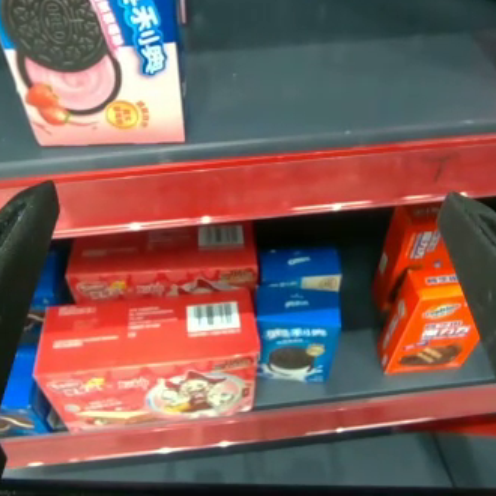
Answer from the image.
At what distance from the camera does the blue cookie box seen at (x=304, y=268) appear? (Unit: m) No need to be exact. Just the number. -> 0.61
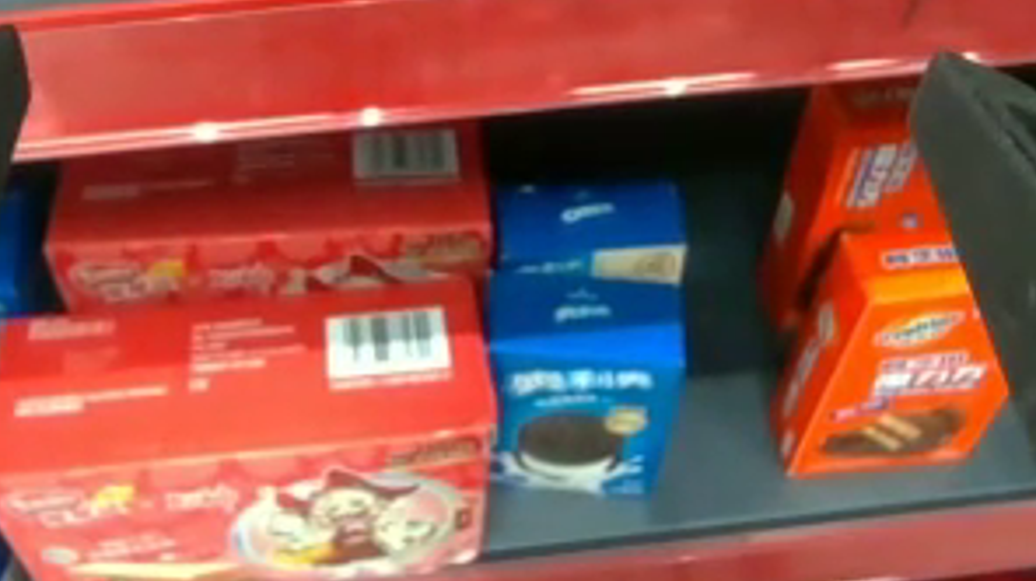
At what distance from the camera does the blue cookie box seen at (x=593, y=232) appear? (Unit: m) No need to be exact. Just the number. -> 0.61
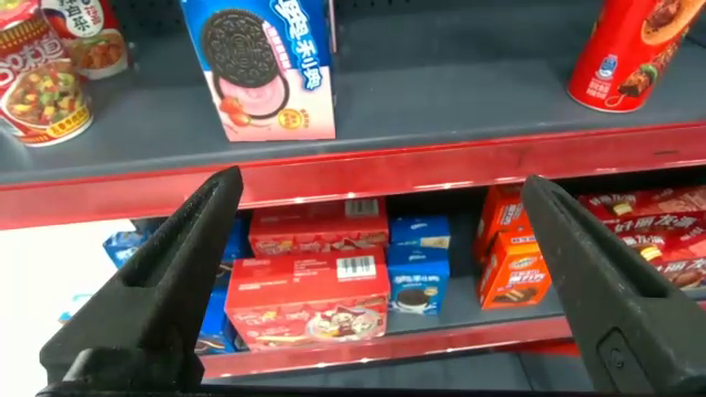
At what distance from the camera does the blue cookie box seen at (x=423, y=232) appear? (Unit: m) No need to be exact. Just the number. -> 0.61
